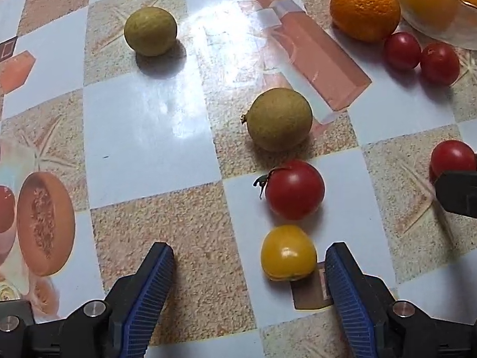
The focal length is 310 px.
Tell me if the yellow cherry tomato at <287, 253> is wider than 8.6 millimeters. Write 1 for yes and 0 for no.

1

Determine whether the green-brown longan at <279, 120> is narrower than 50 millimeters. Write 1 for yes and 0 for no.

1

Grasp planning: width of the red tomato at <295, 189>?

23 millimeters

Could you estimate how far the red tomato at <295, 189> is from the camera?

114 millimeters

